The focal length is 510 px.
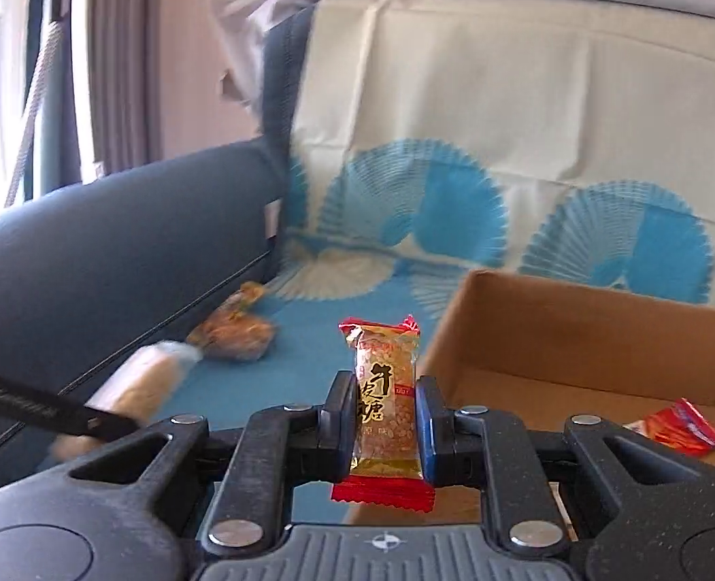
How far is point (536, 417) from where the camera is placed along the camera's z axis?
40.7 centimetres

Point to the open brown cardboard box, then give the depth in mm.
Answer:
(597, 335), 412 mm

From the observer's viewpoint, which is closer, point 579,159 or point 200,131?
point 579,159

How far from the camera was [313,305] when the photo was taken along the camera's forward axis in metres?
0.64

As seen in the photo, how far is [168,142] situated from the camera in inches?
42.03

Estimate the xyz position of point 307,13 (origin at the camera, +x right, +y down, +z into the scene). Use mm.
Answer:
(-81, -419, 687)

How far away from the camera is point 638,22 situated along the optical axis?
533 millimetres

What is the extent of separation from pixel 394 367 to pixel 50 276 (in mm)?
368

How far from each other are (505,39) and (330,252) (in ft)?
1.28

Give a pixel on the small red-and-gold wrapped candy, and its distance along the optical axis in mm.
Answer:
(386, 396), 128 mm

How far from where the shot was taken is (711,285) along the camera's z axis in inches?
22.21

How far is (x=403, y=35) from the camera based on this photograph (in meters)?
0.65

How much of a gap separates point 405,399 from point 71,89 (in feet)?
2.98

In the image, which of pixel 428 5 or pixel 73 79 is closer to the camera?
pixel 428 5

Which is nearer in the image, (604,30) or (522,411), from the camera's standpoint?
(522,411)

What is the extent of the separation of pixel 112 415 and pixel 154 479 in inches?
9.08

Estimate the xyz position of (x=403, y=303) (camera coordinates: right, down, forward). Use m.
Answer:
(0.058, 0.017, 0.641)

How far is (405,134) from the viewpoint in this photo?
0.67 metres

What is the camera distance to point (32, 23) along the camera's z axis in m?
0.72
